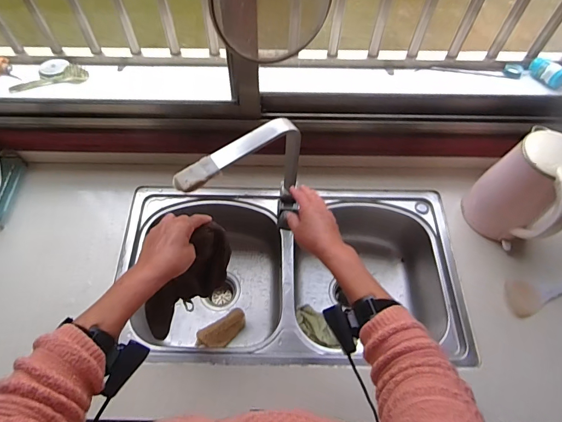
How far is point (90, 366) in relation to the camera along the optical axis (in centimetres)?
41.6

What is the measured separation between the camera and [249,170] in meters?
0.911

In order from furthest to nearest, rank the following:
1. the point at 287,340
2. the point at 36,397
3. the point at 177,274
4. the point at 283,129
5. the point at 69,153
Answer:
the point at 69,153 > the point at 287,340 > the point at 283,129 > the point at 177,274 > the point at 36,397

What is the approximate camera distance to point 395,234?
3.514 feet

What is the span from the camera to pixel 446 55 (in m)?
1.021

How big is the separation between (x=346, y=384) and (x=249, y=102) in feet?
2.011

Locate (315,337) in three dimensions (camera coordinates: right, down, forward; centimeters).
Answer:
(8.5, 31.3, 91.1)

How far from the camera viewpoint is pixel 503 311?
0.799m

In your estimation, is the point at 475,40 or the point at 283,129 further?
the point at 475,40

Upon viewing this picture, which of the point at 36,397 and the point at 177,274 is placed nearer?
the point at 36,397

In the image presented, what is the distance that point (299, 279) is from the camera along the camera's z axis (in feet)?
3.321

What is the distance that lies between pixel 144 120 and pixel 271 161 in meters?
0.398

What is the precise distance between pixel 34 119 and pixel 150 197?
0.353m

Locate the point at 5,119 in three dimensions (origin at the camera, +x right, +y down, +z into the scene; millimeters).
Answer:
(-681, -225, 887)

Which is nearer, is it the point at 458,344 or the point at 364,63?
the point at 458,344

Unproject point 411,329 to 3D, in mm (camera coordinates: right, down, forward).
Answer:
(169, 153, 481)

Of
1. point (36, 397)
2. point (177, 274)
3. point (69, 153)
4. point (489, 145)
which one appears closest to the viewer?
point (36, 397)

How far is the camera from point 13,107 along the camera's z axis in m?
0.898

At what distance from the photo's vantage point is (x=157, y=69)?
102.3 cm

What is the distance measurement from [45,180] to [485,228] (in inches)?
43.95

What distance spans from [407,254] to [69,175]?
953 mm

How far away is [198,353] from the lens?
736 millimetres

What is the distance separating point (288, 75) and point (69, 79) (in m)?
0.586
